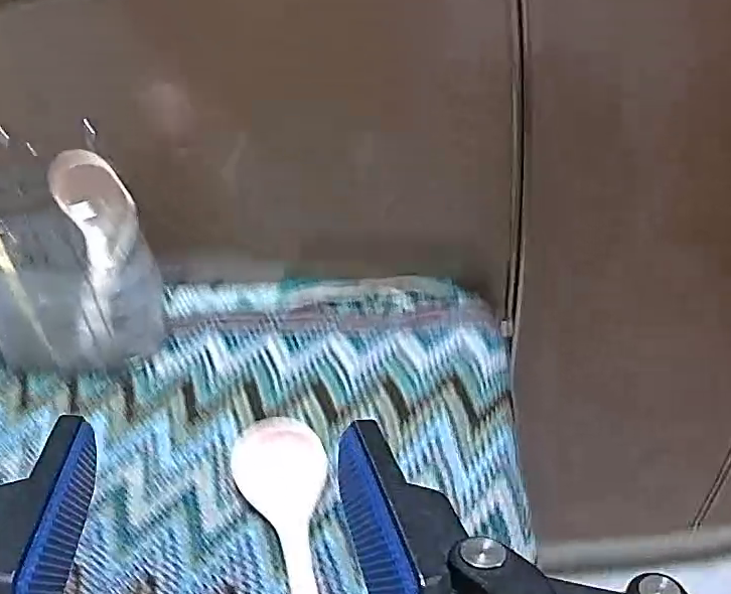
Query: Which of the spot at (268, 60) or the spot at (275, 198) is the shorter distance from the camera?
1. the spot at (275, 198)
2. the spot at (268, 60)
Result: 2.
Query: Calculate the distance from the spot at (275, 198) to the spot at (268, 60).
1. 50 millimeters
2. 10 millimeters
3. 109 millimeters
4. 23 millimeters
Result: 3.
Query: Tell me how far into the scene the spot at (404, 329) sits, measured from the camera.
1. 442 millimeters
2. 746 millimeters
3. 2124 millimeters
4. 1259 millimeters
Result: 1.
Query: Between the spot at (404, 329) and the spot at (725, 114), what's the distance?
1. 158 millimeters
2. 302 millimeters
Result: 2.
